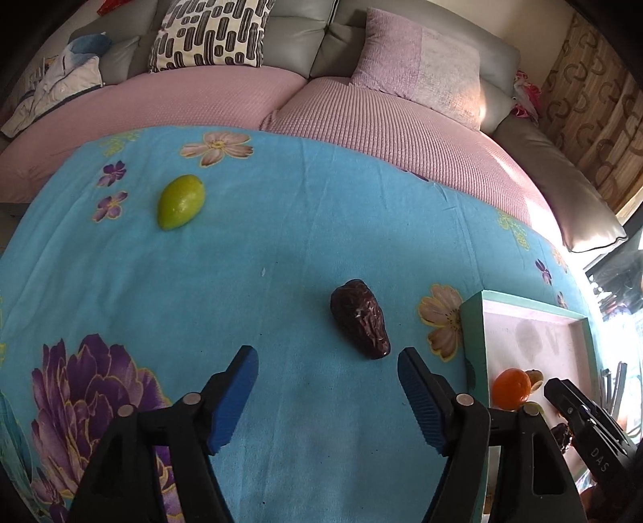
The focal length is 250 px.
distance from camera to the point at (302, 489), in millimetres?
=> 108 mm.
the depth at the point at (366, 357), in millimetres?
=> It's about 162 mm away.
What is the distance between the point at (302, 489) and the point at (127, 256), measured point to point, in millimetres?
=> Roughly 211 mm.
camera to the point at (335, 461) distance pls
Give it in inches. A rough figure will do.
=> 5 in.
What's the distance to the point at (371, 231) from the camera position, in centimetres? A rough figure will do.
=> The camera is 22 cm from the point at (371, 231).
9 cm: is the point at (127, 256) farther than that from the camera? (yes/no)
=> yes
